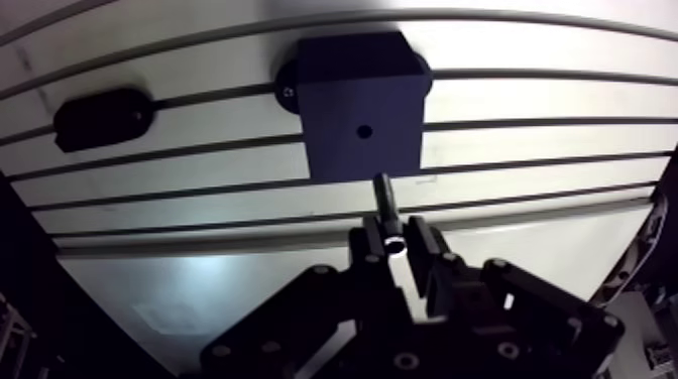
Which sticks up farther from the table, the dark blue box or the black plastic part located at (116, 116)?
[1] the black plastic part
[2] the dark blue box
[2]
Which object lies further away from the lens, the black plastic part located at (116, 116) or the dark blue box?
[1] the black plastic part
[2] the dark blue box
[1]
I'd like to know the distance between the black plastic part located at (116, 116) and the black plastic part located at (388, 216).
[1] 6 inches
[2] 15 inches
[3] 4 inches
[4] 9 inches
[4]
